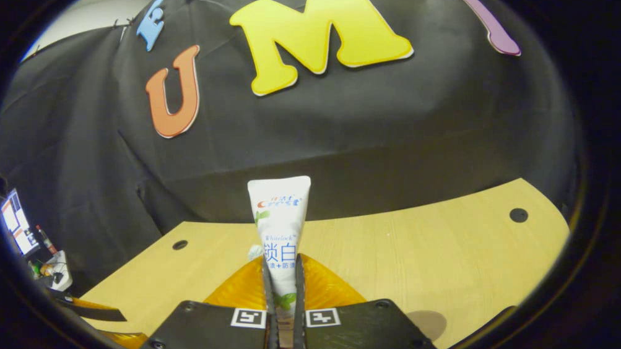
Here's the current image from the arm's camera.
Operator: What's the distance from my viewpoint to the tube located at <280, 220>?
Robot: 5.4 in
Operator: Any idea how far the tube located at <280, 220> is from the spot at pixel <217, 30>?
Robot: 22.7 in
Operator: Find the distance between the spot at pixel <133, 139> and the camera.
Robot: 23.2 in
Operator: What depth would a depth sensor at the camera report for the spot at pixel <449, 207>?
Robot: 14.0 in
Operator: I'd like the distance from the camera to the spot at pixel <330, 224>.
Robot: 17.2 in
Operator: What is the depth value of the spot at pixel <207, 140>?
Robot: 18.8 in
